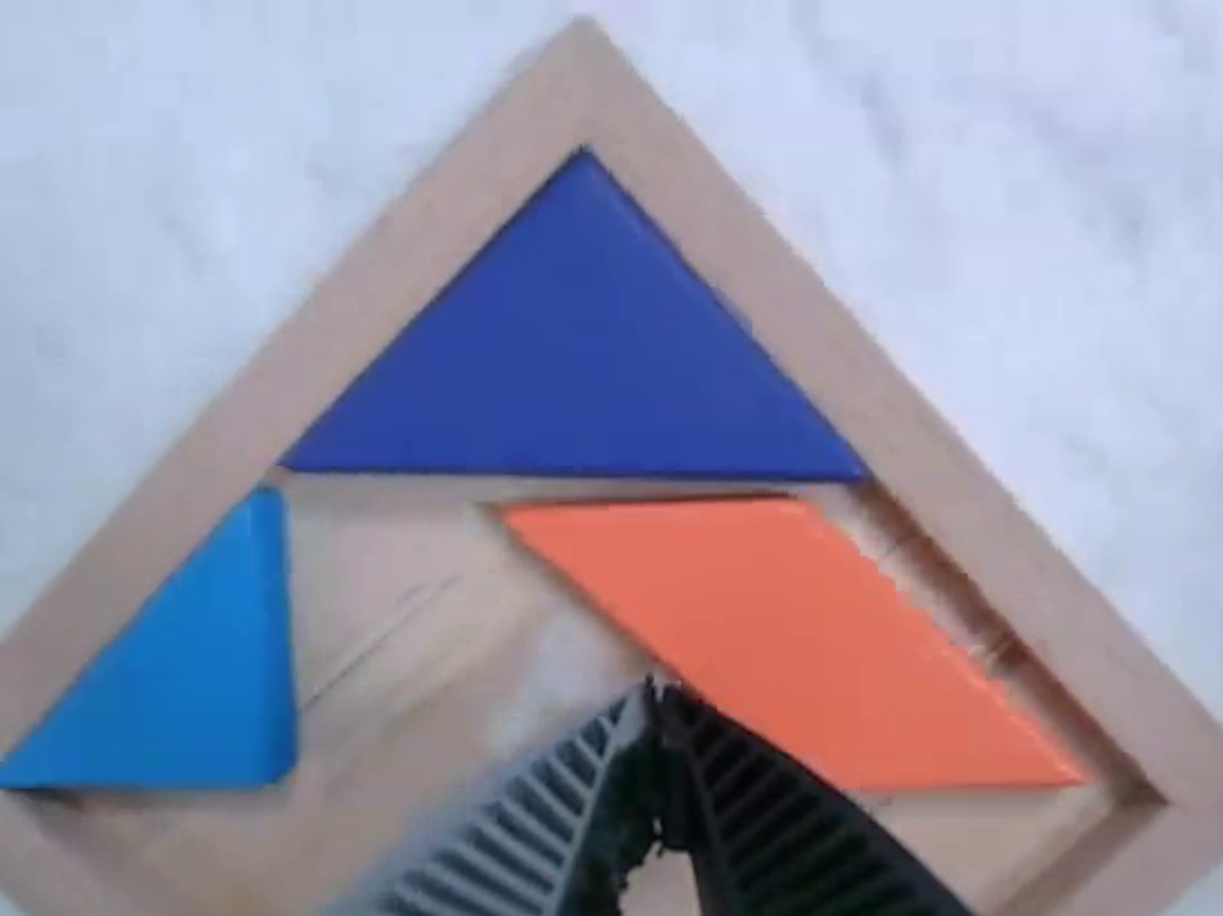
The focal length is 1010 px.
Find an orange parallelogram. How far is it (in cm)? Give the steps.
Position in the image: (787, 637)
Edge pixels: (736, 718), (872, 557)
Span in pixels = sqrt((872 - 736)**2 + (718 - 557)**2) = 211 px
Physical span ~ 2.4 cm
Depth = focal length * physical span / span in pixels = 1010 * 2.4 / 211 = 11.5 cm
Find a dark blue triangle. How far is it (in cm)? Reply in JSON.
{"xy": [574, 339], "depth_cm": 10.9}
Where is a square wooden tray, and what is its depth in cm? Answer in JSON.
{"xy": [1013, 585], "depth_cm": 11.3}
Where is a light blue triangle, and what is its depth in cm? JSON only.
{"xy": [189, 670], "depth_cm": 11.7}
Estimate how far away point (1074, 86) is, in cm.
11.1
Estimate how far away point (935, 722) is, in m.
0.116
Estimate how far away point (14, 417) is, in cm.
12.2
